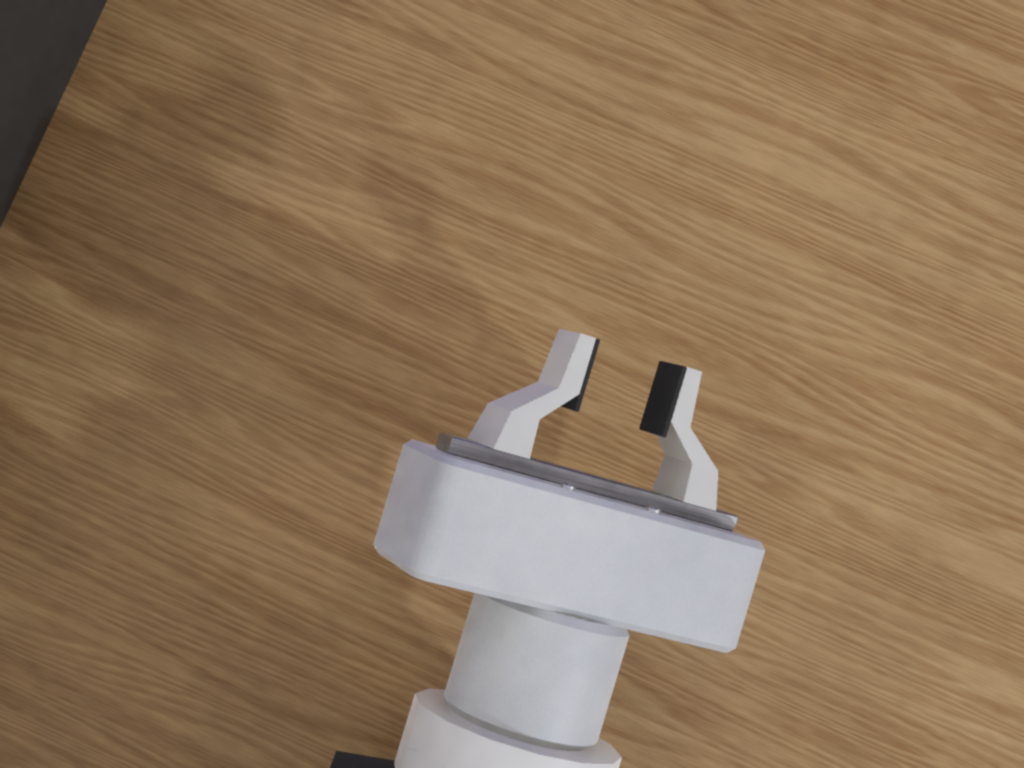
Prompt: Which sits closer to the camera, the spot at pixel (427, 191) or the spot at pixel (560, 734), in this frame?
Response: spot at pixel (560, 734)

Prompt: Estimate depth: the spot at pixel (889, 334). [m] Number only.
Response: 0.689

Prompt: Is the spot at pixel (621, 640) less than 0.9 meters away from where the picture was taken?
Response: yep

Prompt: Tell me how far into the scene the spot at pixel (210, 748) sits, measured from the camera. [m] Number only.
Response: 0.677

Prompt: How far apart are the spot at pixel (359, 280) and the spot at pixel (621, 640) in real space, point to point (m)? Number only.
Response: 0.197

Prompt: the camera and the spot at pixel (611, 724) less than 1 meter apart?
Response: yep

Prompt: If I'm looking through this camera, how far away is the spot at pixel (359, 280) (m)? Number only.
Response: 0.690

